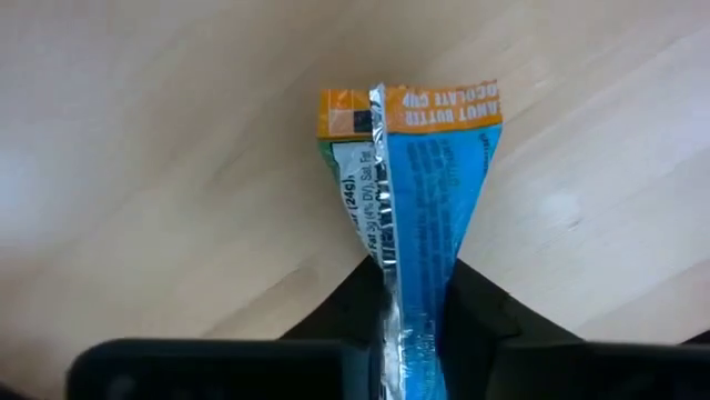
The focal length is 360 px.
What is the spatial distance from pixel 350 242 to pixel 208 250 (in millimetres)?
39

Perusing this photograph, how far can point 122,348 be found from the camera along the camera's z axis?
0.119 ft

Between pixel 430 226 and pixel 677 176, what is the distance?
95mm

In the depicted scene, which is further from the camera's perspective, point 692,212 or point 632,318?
point 632,318

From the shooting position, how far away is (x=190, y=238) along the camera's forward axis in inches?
3.68

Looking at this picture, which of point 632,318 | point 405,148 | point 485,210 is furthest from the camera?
point 632,318

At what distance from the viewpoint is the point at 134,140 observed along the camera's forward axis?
0.08 metres

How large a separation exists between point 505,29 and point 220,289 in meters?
0.10

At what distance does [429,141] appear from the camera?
0.07m

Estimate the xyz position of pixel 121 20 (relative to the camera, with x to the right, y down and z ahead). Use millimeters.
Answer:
(-46, -36, 69)

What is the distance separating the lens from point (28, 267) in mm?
89

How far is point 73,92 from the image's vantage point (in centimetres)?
7.3

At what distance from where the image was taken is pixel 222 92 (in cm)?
7.9

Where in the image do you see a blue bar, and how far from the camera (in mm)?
[427, 179], 74 mm

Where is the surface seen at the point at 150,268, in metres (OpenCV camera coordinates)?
(-0.056, 0.017, 0.095)

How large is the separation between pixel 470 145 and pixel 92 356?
6.9 cm

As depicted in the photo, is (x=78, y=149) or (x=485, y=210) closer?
(x=78, y=149)

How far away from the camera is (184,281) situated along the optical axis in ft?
0.33
